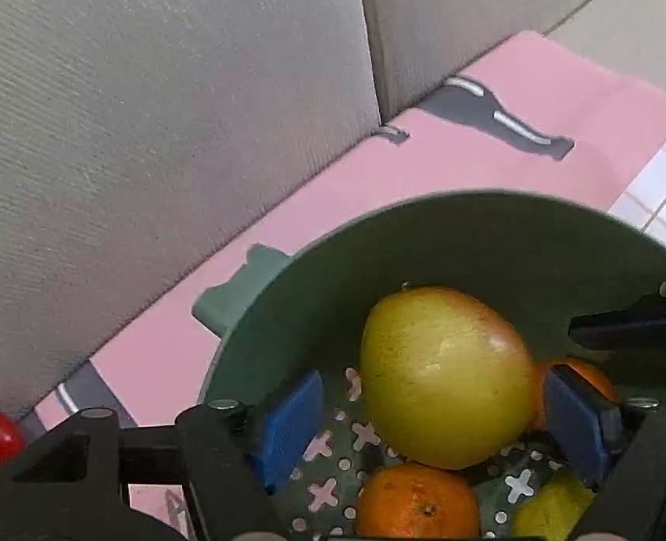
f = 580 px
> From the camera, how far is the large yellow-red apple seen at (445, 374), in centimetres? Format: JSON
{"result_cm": 17.5}
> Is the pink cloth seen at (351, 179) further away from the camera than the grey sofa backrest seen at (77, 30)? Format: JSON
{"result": true}
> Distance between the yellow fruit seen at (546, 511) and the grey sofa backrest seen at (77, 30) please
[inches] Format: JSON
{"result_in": 9.6}
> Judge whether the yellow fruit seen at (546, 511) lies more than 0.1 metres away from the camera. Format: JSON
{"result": true}
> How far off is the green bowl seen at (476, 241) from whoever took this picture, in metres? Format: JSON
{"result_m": 0.197}
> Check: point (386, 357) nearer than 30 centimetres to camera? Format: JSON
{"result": true}
